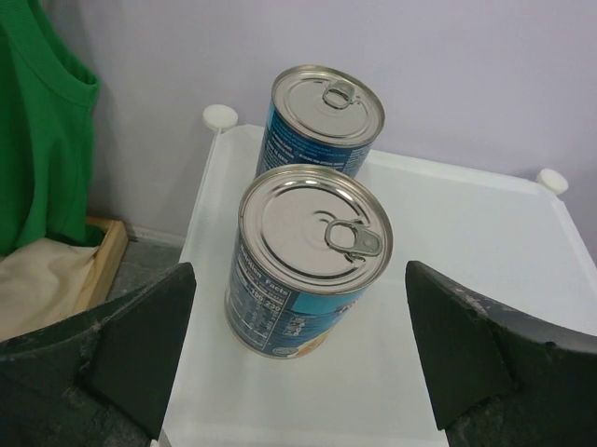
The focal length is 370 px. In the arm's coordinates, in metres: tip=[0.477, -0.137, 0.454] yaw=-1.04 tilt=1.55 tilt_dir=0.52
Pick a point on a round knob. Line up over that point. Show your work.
Round knob: at (548, 177)
Going straight down, the gripper lands at: (258, 367)
Offset right in the image ≈ 0.335 m
Offset up in the image ≈ 0.236 m
Image right, in the arm's axes = (cos(yaw), sin(yaw)) = (cos(-1.04), sin(-1.04)) = (0.506, -0.862)
Image up, in the arm's axes = (-sin(yaw), cos(yaw)) = (0.862, 0.506)
Move = offset right * image right + offset up * image up = 0.335 * (0.506, -0.862) + 0.236 * (0.862, 0.506) = (0.373, -0.169) m
Goal = tip + move = (0.477, -0.137) + (0.373, -0.169) = (0.850, -0.306) m
Length of the move = sqrt(0.373^2 + (-0.169)^2) = 0.409 m
Lined up before moving (within 0.02 m)? 0.409 >= 0.02, so no
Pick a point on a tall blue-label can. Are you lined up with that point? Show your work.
Tall blue-label can: at (326, 116)
Going straight down, the gripper lands at: (258, 367)
Offset right in the image ≈ 0.026 m
Offset up in the image ≈ 0.146 m
Image right, in the arm's axes = (cos(yaw), sin(yaw)) = (cos(-1.04), sin(-1.04)) = (0.506, -0.862)
Image up, in the arm's axes = (-sin(yaw), cos(yaw)) = (0.862, 0.506)
Move = offset right * image right + offset up * image up = 0.026 * (0.506, -0.862) + 0.146 * (0.862, 0.506) = (0.139, 0.051) m
Goal = tip + move = (0.477, -0.137) + (0.139, 0.051) = (0.616, -0.086) m
Length of the move = sqrt(0.139^2 + 0.051^2) = 0.148 m
Lined up (within 0.02 m)? 0.148 >= 0.02, so no
